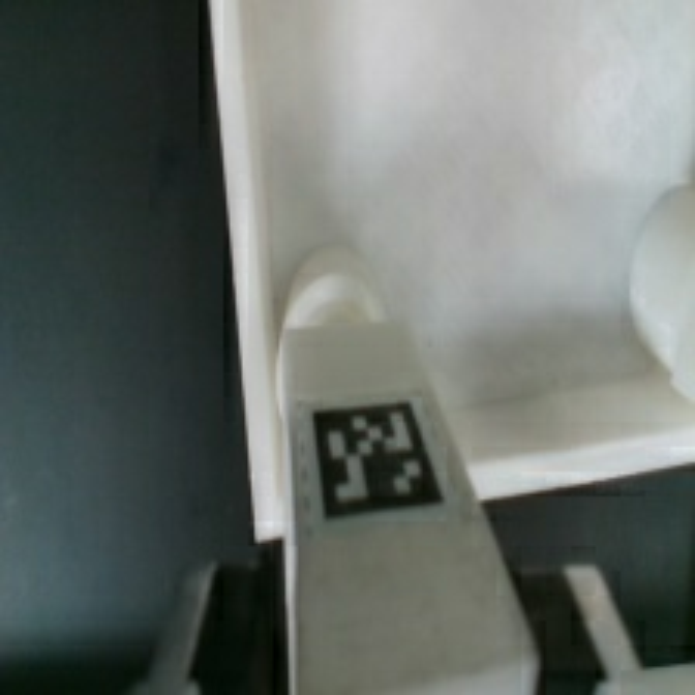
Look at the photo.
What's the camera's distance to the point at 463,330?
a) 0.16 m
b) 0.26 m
a

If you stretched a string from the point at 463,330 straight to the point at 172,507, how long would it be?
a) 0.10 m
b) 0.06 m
a

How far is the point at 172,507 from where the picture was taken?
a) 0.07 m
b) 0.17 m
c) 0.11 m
b

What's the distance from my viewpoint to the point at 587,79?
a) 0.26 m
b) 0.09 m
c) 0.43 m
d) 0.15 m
d

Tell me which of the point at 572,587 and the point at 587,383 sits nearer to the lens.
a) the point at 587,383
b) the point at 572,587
b

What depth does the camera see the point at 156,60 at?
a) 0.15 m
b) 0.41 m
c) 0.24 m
a

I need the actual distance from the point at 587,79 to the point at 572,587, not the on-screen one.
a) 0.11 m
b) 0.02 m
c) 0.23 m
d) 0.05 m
a

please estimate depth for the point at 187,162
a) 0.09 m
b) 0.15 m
b

